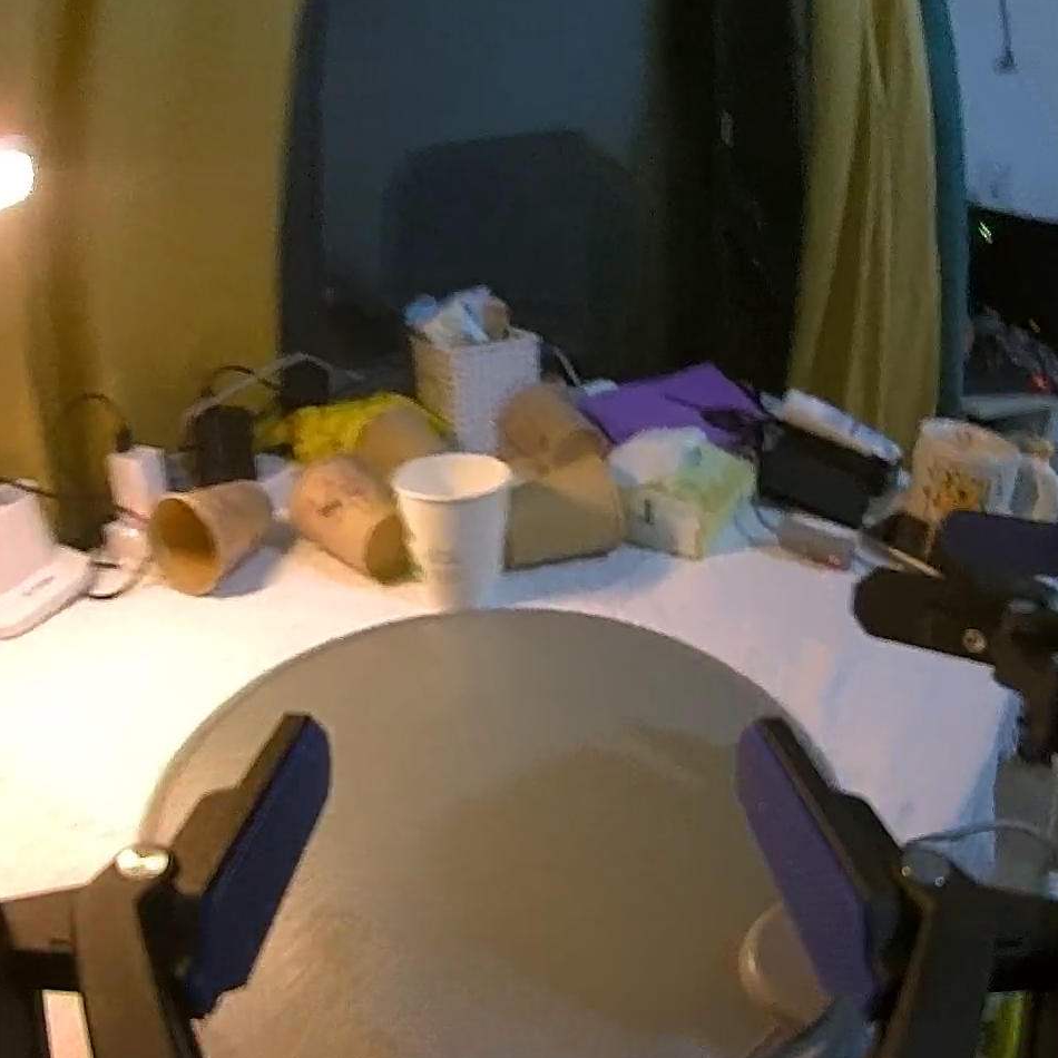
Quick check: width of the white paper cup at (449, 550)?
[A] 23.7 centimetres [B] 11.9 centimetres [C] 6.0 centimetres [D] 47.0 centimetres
[C] 6.0 centimetres
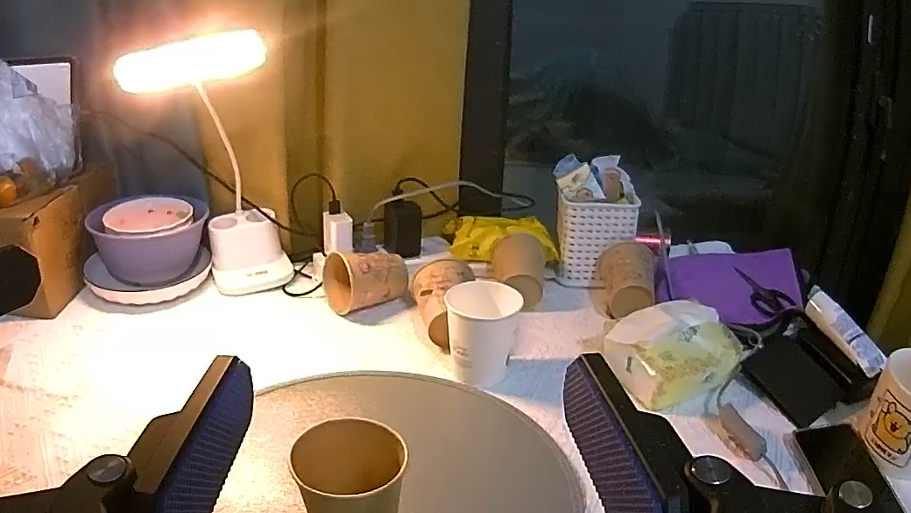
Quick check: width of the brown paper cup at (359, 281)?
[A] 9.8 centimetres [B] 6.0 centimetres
[B] 6.0 centimetres
